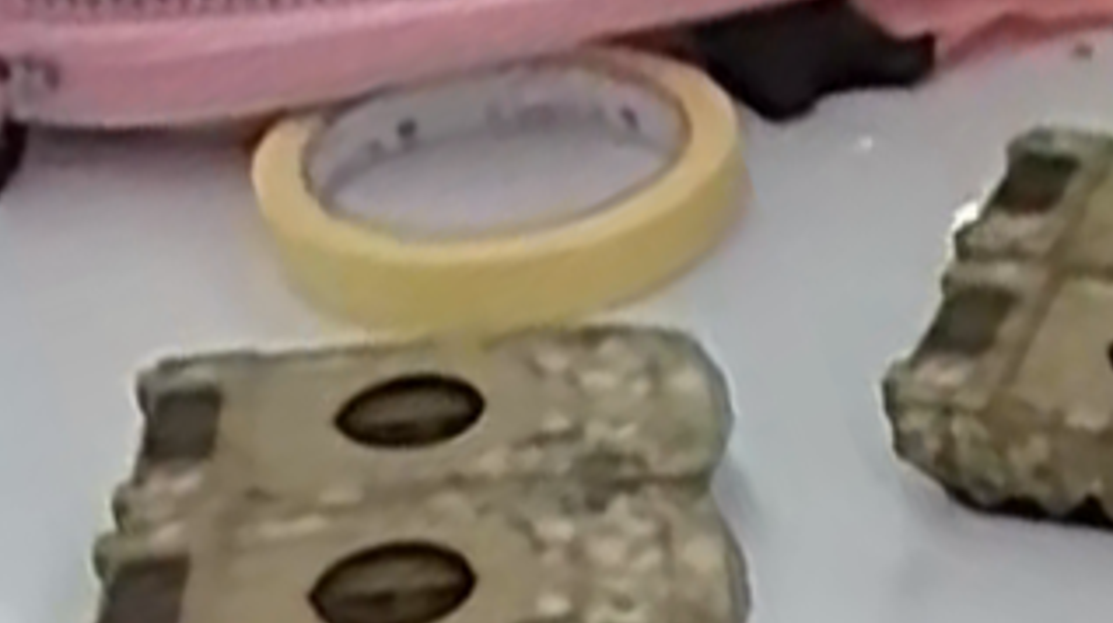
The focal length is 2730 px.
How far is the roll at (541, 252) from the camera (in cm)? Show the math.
Edge pixels: (274, 249), (744, 142)
Physical span ≈ 9.8 cm
Span in the image = √((744 - 274)² + (249 - 142)²) = 482 px
Depth = focal length · physical span / span in the image = 2730 · 9.8 / 482 = 55.5 cm
